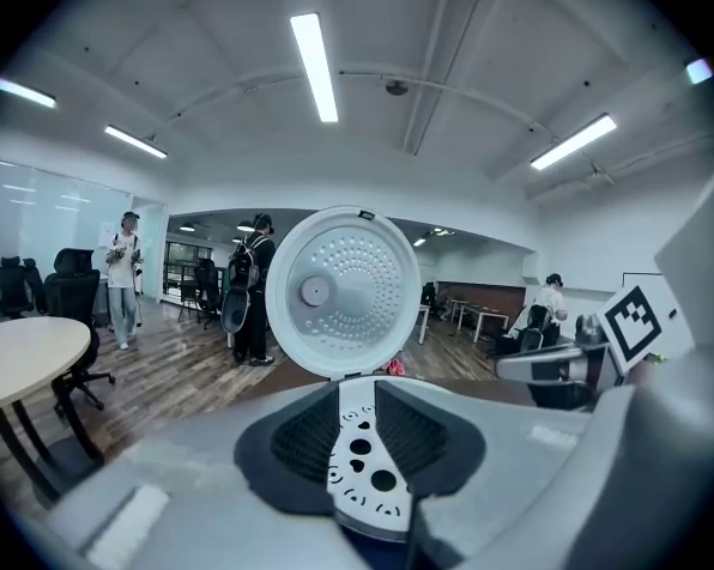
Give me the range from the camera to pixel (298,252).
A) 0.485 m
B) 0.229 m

B) 0.229 m

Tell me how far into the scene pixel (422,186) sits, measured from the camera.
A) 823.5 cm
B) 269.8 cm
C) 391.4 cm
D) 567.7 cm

B) 269.8 cm

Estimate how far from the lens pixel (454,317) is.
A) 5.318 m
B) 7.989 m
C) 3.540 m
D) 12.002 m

A) 5.318 m

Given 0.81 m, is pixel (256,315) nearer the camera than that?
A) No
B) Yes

A) No

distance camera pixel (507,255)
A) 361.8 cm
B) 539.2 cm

A) 361.8 cm

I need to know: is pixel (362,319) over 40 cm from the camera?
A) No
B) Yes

A) No

